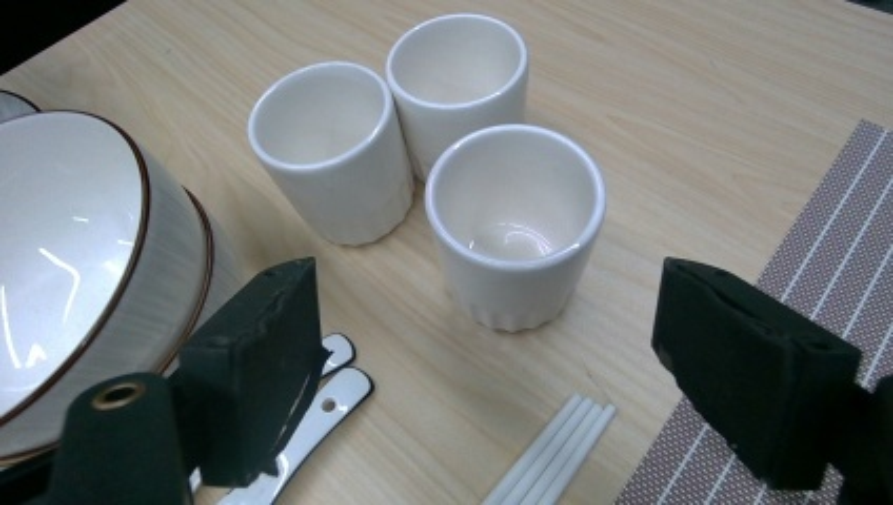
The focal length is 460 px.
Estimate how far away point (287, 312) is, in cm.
7.9
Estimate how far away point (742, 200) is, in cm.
22.8
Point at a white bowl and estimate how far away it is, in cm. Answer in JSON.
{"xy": [106, 243], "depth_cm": 17.6}
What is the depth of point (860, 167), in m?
0.23
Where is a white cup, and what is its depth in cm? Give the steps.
Pixel: (323, 125)
Edge pixels: (288, 73), (395, 225)
Size in pixels = √((395 − 288)² + (225 − 73)²) = 186 px
Real size ≈ 8.4 cm
Depth = focal length × real size / size in pixels = 460 × 8.4 / 186 = 20.8 cm
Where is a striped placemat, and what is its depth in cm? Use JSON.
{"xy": [826, 276], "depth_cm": 20.5}
